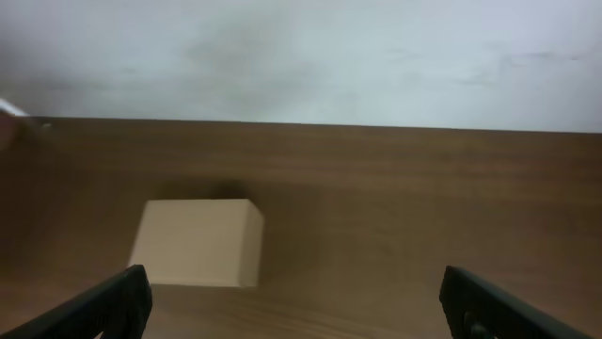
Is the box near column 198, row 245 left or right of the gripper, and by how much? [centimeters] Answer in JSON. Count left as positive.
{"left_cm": 16.6}

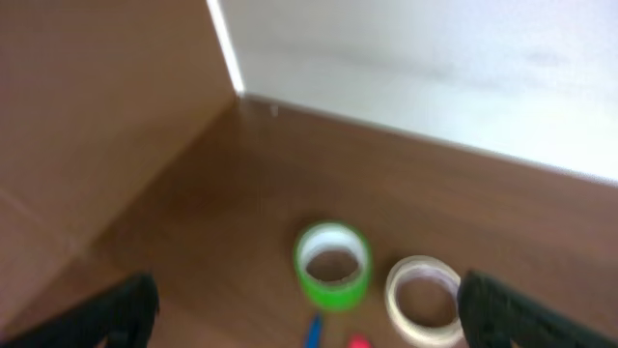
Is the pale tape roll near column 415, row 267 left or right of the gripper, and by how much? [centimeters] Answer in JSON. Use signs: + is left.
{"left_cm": -13.2}

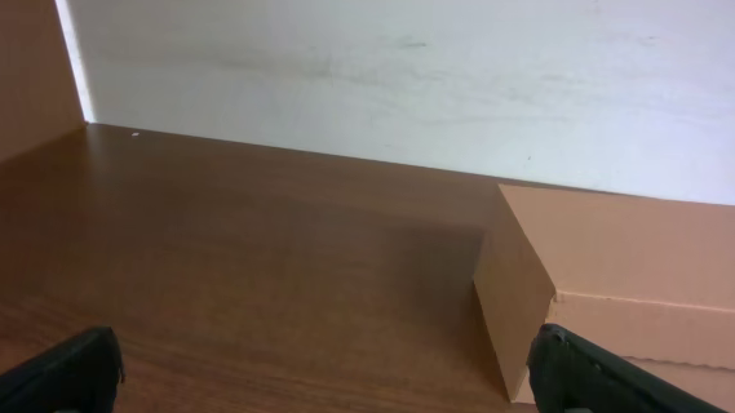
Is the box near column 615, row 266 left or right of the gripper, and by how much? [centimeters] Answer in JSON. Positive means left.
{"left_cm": -17.1}

